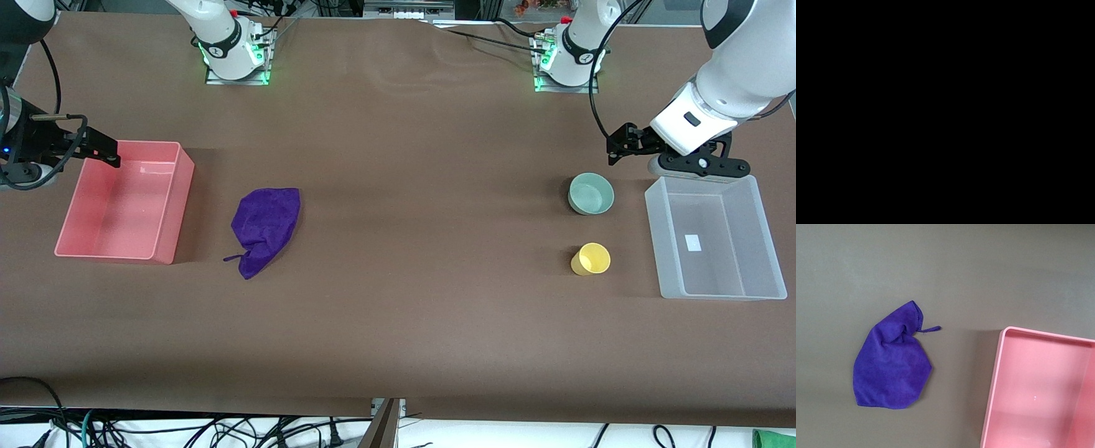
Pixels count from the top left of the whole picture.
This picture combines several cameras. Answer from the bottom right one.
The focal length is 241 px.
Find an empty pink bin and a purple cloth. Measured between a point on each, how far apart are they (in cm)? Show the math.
Empty pink bin: pixel (990, 403), depth ~ 49.0 cm
Purple cloth: pixel (891, 368), depth ~ 55.2 cm
Gap across the image ~ 23.3 cm
Depth gap = 55.2 - 49.0 = 6.2 cm
Distance = sqrt(gap across the image**2 + depth gap**2) = sqrt(23.3**2 + 6.2**2) = 24.1 cm
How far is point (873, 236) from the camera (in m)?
0.504
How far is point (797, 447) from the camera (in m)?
0.608
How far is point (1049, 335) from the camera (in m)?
0.481
